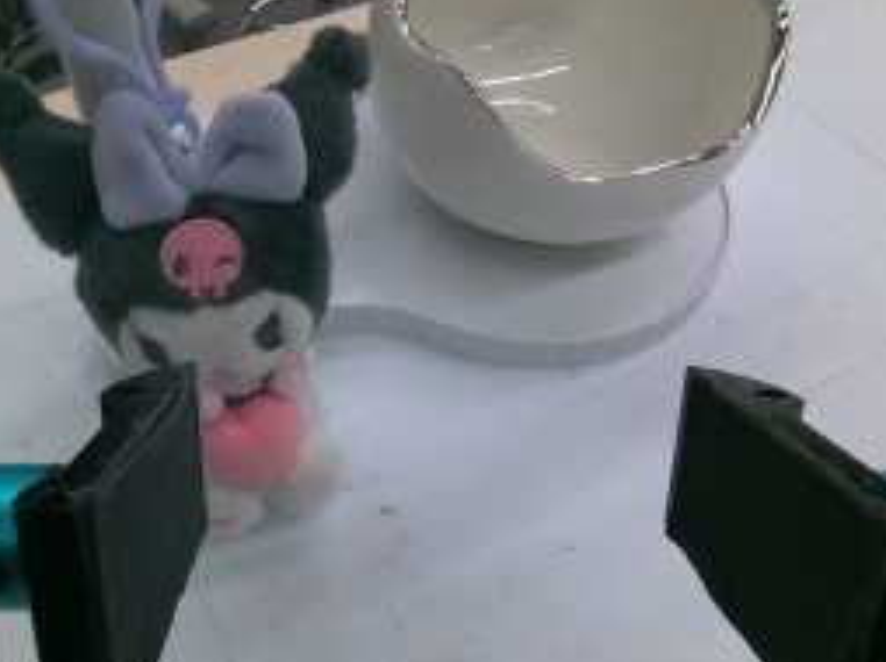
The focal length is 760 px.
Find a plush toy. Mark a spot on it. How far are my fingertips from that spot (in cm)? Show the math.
Where the fingertips would meet: at (431, 430), depth ≈ 11.4 cm
Plush toy: at (190, 228), depth ≈ 17.4 cm
Ahead = object depth - fingertip depth = 17.4 - 11.4 = 6.0 cm
Right of the fingertips ≈ -5.0 cm
Down from the fingertips ≈ -4.2 cm
Total distance = √(ahead² + right² + down²) = √(6.0² + (-5.0)² + (-4.2)²) = 8.9 cm
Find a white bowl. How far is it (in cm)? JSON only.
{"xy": [573, 74], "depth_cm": 29.4}
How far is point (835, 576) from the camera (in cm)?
7.4
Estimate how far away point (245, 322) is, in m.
0.179
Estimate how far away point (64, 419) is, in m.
0.254
